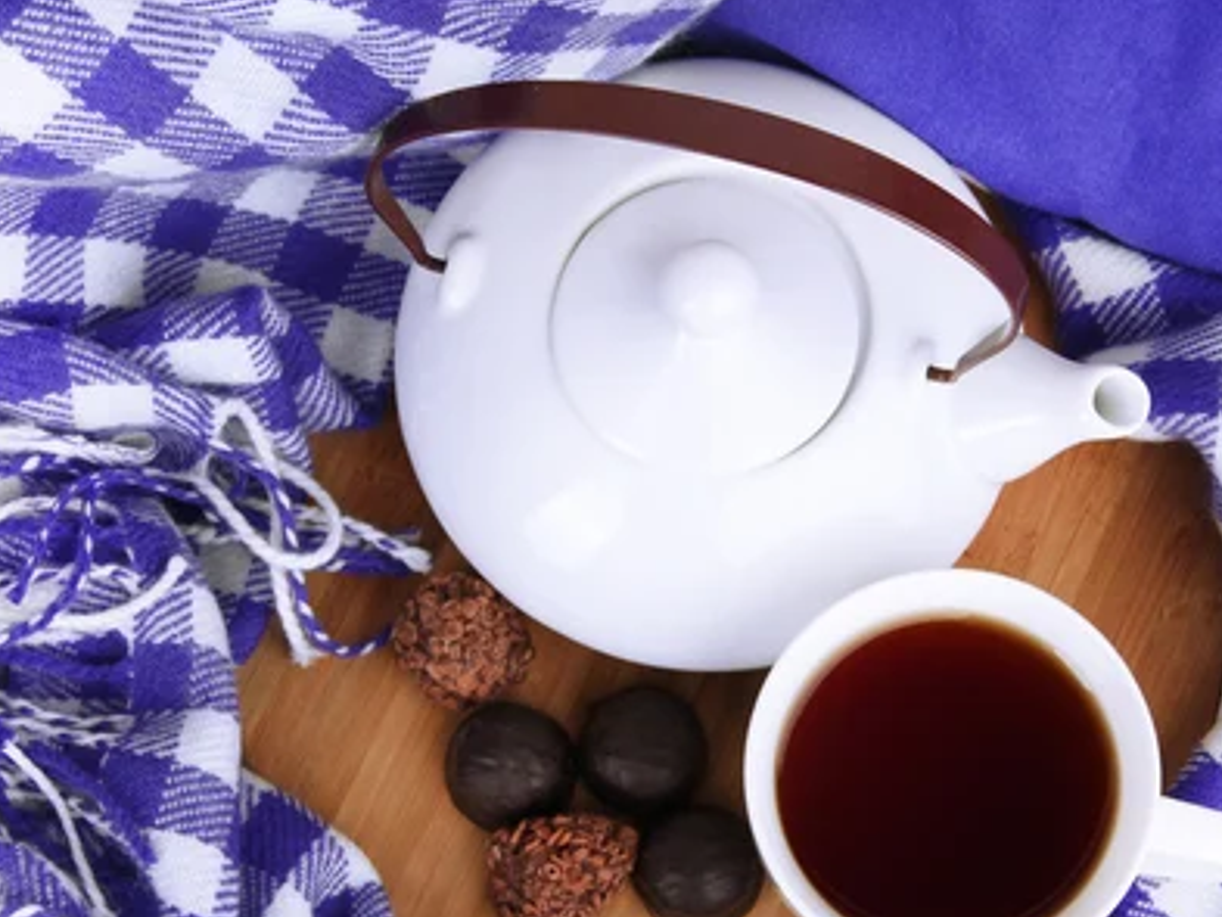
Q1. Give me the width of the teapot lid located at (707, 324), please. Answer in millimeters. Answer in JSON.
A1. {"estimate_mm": 67}

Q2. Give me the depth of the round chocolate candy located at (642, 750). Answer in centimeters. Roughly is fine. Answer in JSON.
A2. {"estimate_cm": 69}

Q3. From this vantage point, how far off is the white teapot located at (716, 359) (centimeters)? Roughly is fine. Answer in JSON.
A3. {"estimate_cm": 61}

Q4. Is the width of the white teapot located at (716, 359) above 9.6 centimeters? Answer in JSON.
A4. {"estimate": true}

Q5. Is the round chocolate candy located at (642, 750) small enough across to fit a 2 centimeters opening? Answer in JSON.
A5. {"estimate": false}

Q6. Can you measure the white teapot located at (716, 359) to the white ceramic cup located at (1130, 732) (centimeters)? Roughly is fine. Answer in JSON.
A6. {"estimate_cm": 13}

